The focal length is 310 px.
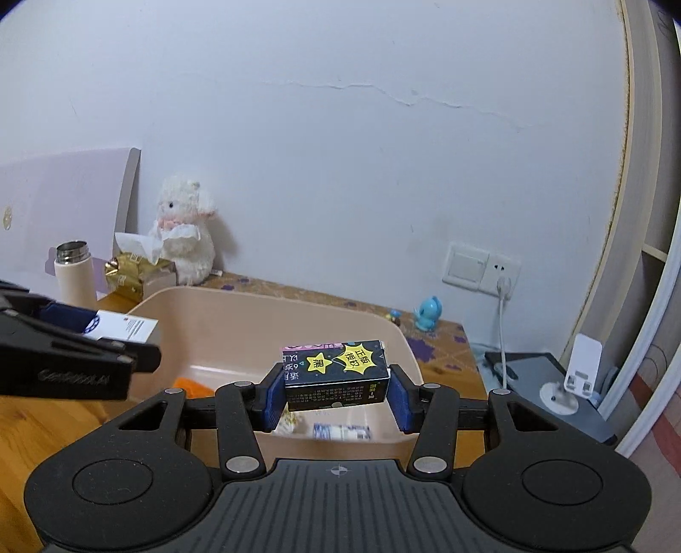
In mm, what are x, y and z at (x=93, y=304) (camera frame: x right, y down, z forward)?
(-369, 11, 378)

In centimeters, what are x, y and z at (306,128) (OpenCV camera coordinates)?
(-6.2, -34.5, 58.2)

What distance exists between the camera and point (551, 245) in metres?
0.59

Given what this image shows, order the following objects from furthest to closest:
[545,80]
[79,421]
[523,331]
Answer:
[523,331]
[545,80]
[79,421]

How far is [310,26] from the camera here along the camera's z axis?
0.49 meters

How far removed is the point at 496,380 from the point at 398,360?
0.38 meters

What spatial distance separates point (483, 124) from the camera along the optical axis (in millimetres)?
522

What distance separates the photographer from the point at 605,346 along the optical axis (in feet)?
1.98

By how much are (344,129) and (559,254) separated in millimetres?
550

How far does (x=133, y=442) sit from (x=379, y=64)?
687mm

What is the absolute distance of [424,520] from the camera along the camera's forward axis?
0.04 meters

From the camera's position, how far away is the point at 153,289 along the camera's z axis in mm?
532

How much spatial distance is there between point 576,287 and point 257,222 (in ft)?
2.54

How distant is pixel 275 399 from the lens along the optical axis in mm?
110

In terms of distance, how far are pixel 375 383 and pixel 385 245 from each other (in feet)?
1.81

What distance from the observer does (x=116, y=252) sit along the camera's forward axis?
659 mm

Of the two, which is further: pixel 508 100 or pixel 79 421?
pixel 508 100

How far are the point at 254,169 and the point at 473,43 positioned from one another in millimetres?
552

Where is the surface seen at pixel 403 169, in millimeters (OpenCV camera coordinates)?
(132, -254, 589)

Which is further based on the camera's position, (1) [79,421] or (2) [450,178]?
(2) [450,178]

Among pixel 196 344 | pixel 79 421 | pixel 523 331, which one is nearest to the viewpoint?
pixel 79 421

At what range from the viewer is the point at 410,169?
0.59 metres
